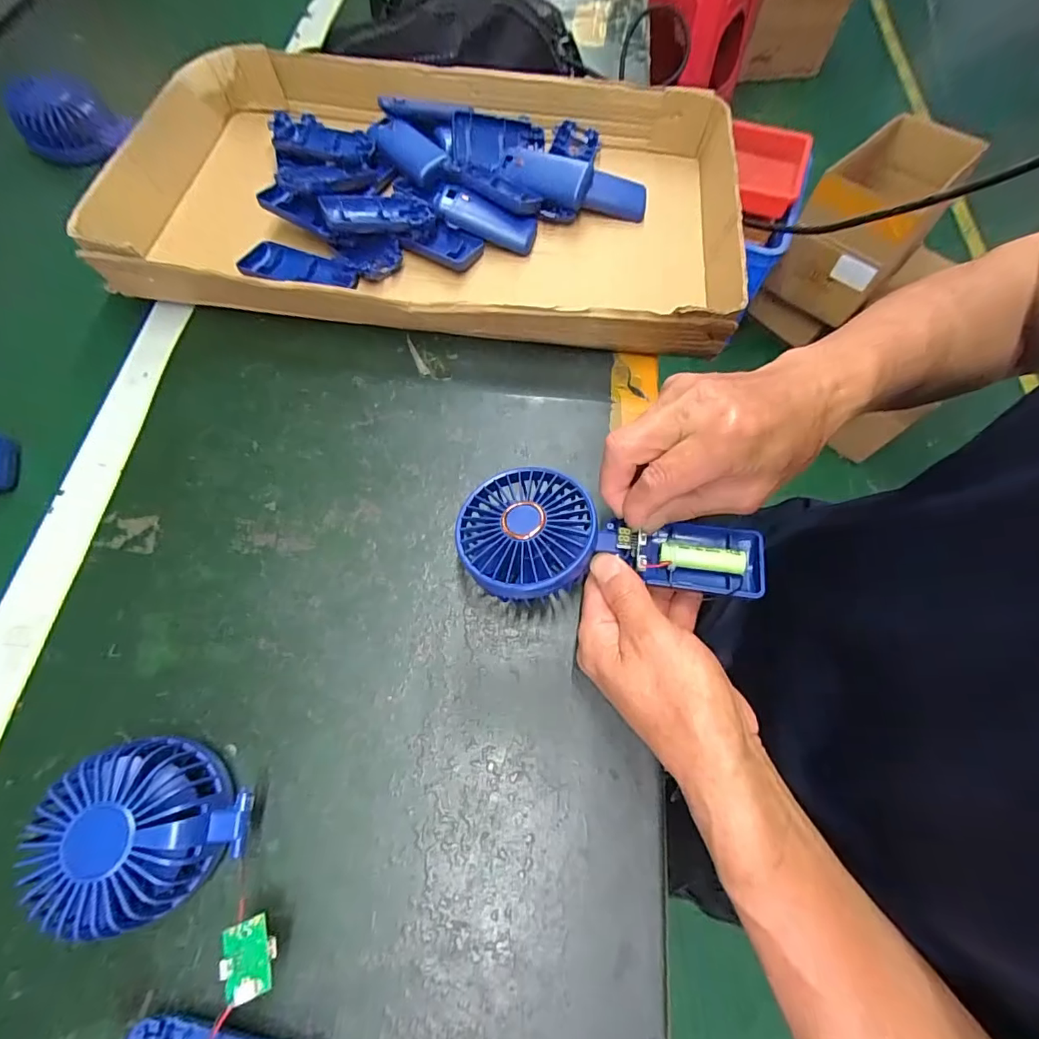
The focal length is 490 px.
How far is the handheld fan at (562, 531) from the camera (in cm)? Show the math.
Opposite edges: (456, 537), (761, 533)
True size ≈ 18.8 cm
Size in the image = √((761 − 456)² + (537 − 533)²) = 305 px
Distance from the camera = focal length × true size / size in the image = 490 × 18.8 / 305 = 30.2 cm
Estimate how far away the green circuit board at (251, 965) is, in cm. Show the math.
Opposite edges: (248, 918), (247, 1003)
True size ≈ 4.0 cm
Size in the image = √((248 − 247)² + (1003 − 918)²) = 85 px
Distance from the camera = focal length × true size / size in the image = 490 × 4.0 / 85 = 23.1 cm
